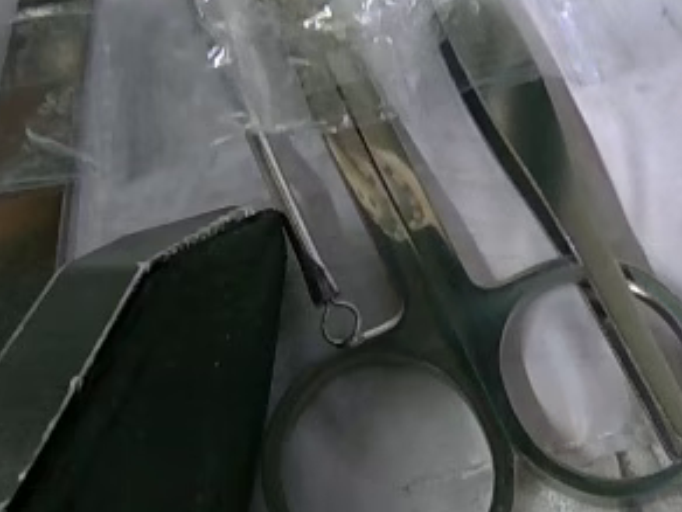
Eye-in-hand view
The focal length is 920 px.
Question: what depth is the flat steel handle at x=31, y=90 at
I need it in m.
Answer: 0.132 m

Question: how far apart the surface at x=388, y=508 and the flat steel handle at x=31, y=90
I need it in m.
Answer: 0.076 m

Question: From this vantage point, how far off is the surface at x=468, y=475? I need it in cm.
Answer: 9.5 cm

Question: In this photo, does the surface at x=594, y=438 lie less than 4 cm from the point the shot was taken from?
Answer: no

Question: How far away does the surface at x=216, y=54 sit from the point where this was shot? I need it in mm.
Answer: 131 mm

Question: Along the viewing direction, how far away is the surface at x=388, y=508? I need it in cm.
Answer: 9.5 cm

